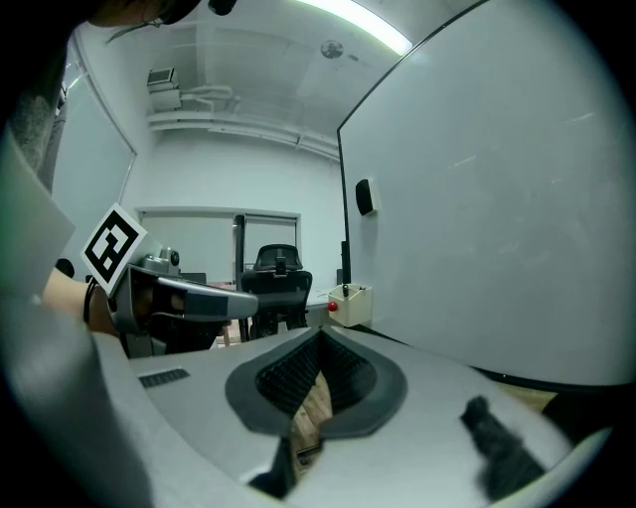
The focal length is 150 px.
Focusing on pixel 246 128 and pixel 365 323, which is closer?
pixel 365 323

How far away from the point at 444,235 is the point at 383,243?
0.17m

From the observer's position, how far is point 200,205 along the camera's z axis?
4.926 feet

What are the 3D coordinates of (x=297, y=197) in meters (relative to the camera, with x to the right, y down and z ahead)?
(-0.341, -0.817, 2.076)

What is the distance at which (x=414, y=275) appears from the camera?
0.32m

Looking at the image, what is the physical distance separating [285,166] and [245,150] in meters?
0.62

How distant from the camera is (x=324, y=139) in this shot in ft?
6.07

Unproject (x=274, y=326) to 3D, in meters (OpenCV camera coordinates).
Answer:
(-0.357, 0.561, 1.060)

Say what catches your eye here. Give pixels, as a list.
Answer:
- marker [346, 287]

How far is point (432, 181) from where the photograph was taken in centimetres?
26.6

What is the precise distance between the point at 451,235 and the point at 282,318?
1154 millimetres

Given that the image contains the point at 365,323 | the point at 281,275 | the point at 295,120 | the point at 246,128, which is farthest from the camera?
the point at 295,120

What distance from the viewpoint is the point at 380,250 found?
0.42m

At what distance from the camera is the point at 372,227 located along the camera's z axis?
0.45 m

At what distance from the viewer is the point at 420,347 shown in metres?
0.29

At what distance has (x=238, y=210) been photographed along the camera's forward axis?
1.75 meters

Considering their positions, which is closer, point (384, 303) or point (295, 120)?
point (384, 303)

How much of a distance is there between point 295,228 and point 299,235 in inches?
6.07
